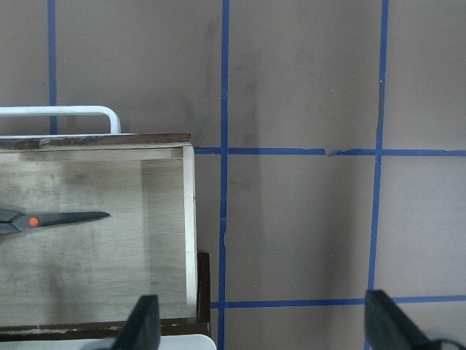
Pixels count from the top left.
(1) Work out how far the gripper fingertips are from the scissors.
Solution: ~337 mm
